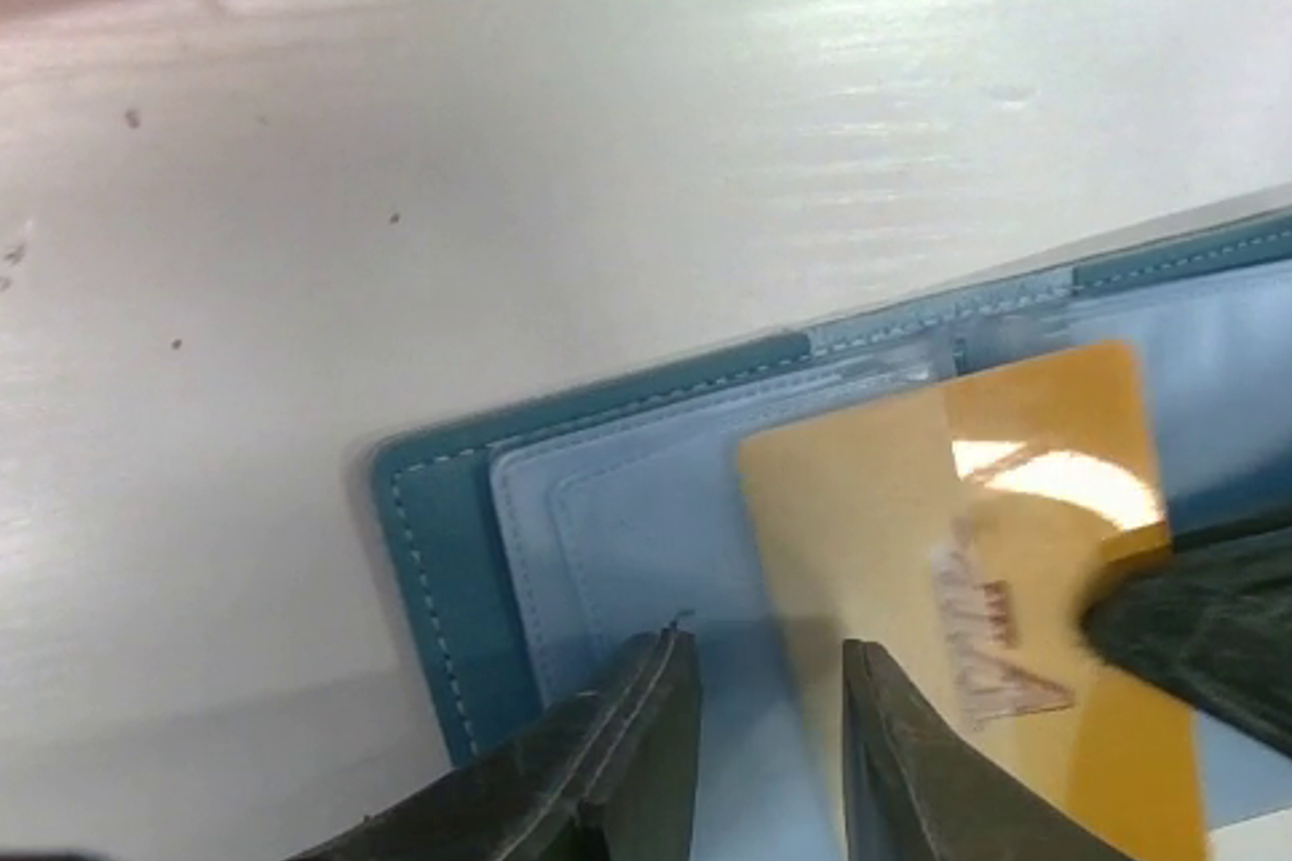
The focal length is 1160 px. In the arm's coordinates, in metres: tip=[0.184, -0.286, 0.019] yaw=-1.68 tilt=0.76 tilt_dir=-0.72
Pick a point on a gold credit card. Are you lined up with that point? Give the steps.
Gold credit card: at (950, 496)
Going straight down, the gripper lands at: (736, 639)
Offset right in the picture ~ 0.028 m
Offset up in the picture ~ 0.017 m
Picture right, in the arm's axes = (cos(yaw), sin(yaw)) = (cos(-1.68), sin(-1.68)) = (-0.109, -0.994)
Picture up, in the arm's axes = (-sin(yaw), cos(yaw)) = (0.994, -0.109)
Move = offset right * picture right + offset up * picture up = 0.028 * (-0.109, -0.994) + 0.017 * (0.994, -0.109) = (0.014, -0.030) m
Goal = tip + move = (0.184, -0.286) + (0.014, -0.030) = (0.198, -0.316) m
Length of the move = sqrt(0.014**2 + (-0.030)**2) = 0.033 m
Lined up (within 0.02 m)? 0.033 >= 0.02, so no
